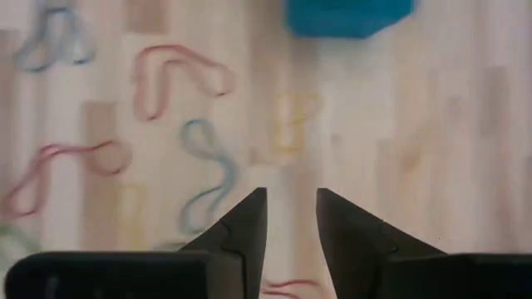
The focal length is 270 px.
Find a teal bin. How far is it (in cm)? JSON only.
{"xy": [318, 17], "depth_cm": 27.6}
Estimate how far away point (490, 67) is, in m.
0.34
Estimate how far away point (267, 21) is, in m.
0.31
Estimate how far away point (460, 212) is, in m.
0.33
